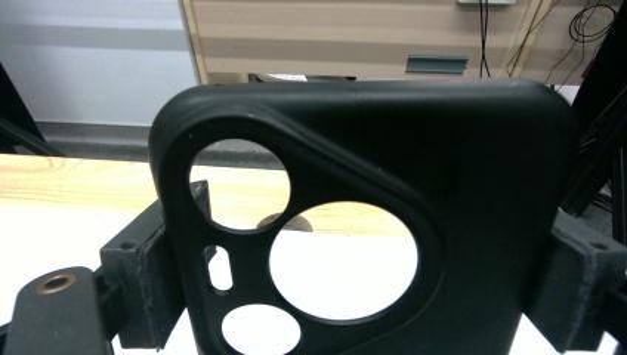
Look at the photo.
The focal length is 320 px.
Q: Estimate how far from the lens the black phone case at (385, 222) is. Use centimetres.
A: roughly 26.1 cm
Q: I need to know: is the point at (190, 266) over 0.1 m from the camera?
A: no
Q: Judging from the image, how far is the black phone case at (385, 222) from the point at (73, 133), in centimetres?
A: roughly 172.5 cm
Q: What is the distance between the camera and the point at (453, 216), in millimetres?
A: roughly 68 mm
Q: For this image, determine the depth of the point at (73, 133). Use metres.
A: roughly 1.495 m
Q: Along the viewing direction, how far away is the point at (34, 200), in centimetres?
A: roughly 30.0 cm
